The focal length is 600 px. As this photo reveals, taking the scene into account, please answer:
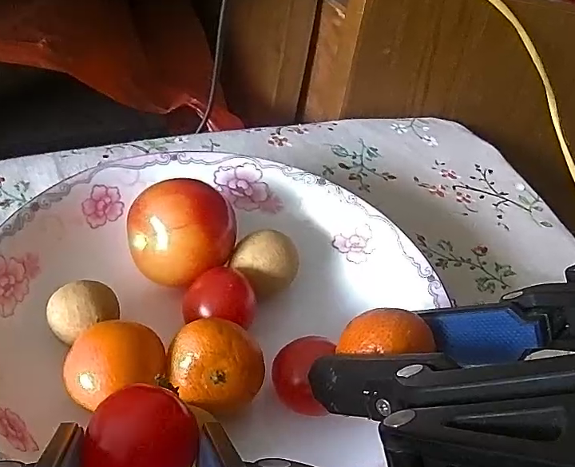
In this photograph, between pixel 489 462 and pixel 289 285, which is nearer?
pixel 489 462

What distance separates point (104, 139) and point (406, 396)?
0.28m

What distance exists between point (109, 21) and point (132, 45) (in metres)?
0.02

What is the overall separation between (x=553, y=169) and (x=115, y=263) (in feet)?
1.24

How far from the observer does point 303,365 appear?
19.6cm

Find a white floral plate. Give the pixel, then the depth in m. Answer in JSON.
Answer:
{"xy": [316, 217], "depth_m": 0.258}

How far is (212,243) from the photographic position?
21.8 cm

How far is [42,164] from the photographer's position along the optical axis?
292 millimetres

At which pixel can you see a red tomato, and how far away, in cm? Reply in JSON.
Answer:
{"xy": [139, 461], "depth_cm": 12.8}

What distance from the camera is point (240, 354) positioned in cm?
18.6

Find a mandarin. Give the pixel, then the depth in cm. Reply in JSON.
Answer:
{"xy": [385, 331], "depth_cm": 17.5}

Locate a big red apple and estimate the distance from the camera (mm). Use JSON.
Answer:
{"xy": [182, 230], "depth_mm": 214}

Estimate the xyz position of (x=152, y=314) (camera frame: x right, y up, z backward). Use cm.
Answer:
(-5.1, -3.1, -22.3)

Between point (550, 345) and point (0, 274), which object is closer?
point (550, 345)

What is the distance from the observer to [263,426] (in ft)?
0.64

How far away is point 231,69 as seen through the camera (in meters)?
0.49

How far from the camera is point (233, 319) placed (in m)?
0.20

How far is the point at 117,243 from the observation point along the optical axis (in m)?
0.24

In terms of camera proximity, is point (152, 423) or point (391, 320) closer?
point (152, 423)

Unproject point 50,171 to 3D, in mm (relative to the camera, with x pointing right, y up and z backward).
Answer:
(-119, 34, -288)

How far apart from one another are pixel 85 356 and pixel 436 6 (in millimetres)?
285

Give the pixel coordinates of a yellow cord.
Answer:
(539, 65)

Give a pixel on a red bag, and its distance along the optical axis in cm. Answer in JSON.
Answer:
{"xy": [20, 26], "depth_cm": 31.7}
